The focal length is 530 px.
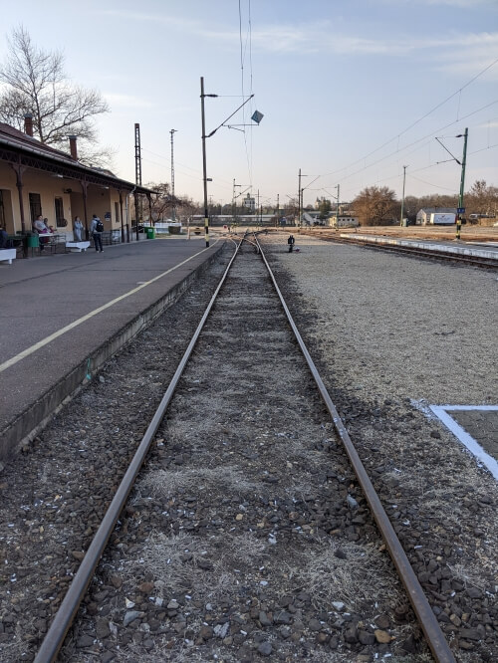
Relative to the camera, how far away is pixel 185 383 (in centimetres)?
618

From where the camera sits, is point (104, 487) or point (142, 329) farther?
point (142, 329)

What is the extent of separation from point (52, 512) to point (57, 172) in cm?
2394

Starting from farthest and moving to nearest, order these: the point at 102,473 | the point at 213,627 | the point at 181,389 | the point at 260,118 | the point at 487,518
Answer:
the point at 260,118, the point at 181,389, the point at 102,473, the point at 487,518, the point at 213,627

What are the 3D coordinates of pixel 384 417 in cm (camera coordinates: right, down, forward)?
(133, 84, 513)

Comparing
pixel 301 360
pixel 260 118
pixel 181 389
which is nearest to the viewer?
pixel 181 389

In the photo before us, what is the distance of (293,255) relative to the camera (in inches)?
1114

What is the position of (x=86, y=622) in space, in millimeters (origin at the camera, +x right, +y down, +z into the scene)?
(-772, 1381, 2496)

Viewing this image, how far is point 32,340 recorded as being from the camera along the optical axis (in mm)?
7051

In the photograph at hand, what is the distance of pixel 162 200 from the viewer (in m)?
71.6

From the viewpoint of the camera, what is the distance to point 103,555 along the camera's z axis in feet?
9.78

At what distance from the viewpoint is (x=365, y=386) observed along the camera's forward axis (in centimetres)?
607

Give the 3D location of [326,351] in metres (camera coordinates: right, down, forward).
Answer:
(1.13, 0.30, 7.72)

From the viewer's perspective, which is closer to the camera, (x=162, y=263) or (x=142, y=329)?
(x=142, y=329)

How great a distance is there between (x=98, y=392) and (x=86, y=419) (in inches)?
33.0

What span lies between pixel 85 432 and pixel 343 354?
4003mm

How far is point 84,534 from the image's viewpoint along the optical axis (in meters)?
3.20

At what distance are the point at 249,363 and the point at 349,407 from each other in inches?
78.2

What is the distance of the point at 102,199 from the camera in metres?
36.2

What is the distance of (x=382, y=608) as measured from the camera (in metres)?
2.58

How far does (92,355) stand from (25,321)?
271 centimetres

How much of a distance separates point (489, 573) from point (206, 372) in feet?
14.1

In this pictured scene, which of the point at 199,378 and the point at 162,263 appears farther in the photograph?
the point at 162,263
